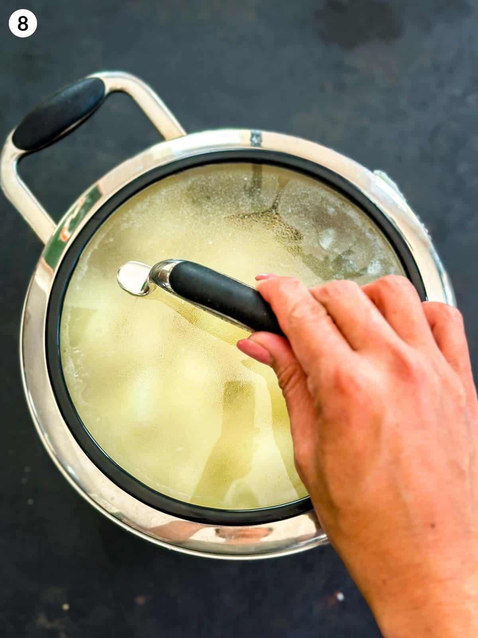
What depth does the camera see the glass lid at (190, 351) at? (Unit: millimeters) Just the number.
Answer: 460
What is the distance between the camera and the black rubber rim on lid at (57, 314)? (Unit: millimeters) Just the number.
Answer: 461
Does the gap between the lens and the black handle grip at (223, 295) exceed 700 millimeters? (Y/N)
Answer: N
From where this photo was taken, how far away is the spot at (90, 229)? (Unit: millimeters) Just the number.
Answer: 473
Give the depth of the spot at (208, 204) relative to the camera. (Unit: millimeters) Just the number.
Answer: 489
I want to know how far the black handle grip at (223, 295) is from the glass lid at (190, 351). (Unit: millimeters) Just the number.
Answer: 67
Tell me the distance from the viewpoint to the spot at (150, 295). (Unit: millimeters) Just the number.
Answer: 467
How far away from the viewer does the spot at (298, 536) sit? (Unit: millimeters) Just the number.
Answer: 435
